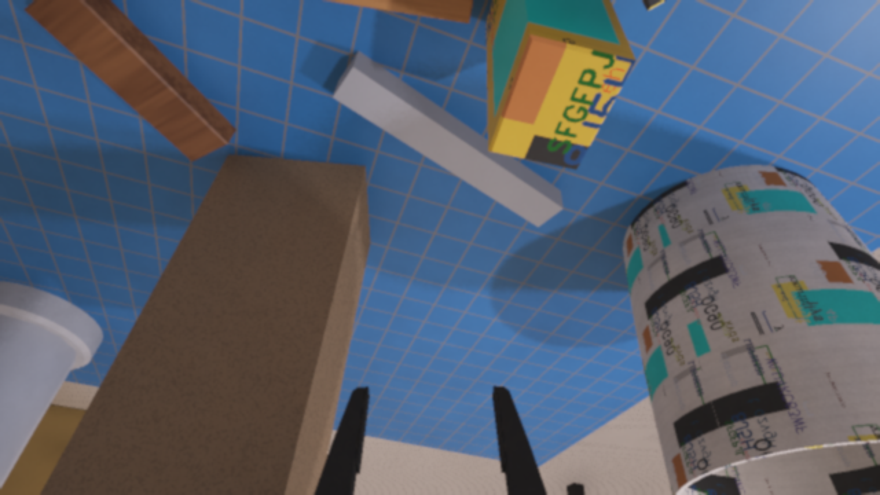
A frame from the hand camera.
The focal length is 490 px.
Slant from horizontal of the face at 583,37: 90 degrees
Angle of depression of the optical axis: 42 degrees
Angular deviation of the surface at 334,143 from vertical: 90 degrees
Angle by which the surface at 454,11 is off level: 0 degrees
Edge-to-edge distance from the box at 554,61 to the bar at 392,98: 40 millimetres
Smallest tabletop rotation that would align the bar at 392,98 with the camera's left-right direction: 37 degrees
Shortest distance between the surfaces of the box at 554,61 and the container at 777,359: 96 millimetres
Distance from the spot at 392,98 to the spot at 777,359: 166 millimetres
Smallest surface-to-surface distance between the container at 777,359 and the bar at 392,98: 43 millimetres
